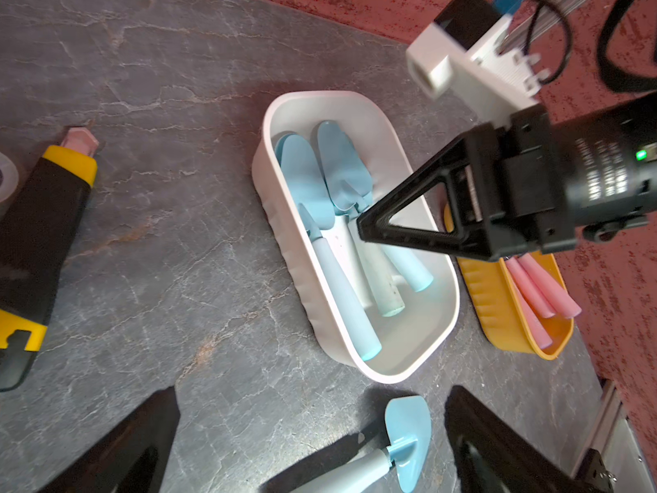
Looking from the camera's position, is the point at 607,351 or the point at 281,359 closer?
the point at 281,359

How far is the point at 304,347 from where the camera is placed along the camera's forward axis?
0.258 m

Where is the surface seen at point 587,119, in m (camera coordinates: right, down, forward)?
(0.134, -0.062, 0.154)

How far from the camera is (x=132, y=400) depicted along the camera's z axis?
0.178m

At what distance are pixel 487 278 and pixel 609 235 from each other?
0.231 metres

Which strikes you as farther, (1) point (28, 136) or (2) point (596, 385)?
(2) point (596, 385)

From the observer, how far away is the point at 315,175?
281 millimetres

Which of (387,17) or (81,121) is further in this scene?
(387,17)

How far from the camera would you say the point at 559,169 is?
0.140m

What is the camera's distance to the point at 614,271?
0.617m

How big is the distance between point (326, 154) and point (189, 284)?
0.181m

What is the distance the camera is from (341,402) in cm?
26.7

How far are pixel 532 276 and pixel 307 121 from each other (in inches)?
16.16

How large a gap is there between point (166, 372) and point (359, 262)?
209 mm

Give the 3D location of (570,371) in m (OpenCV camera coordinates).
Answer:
(0.454, 0.220, 0.558)

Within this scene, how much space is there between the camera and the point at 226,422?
207 mm

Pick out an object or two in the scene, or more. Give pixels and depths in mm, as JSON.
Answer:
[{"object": "orange box", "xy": [485, 298], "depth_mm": 403}, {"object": "utility knife", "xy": [16, 265], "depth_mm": 148}, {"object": "white box", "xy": [289, 255], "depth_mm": 246}, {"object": "pink-handled shovels", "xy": [536, 290], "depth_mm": 456}]

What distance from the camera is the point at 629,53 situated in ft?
1.802
